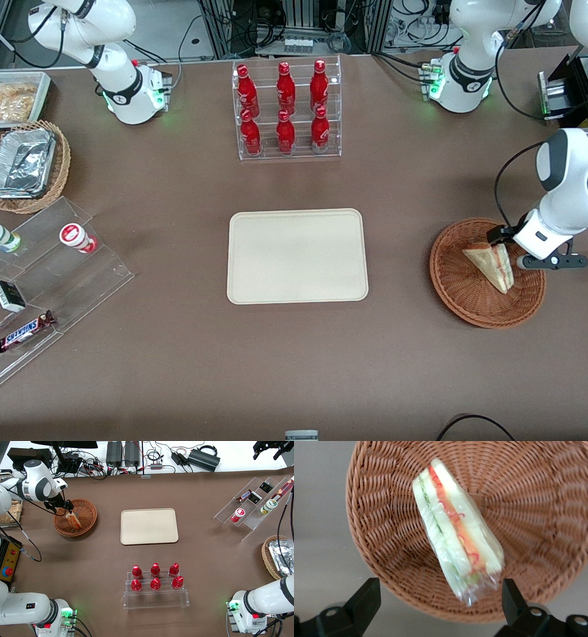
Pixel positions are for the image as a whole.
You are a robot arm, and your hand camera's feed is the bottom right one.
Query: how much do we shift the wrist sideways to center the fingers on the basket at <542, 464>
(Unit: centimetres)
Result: right by 11.8
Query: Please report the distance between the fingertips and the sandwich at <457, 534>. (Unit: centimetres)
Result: 5.1
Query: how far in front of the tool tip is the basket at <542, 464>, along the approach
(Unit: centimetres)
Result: 11.2
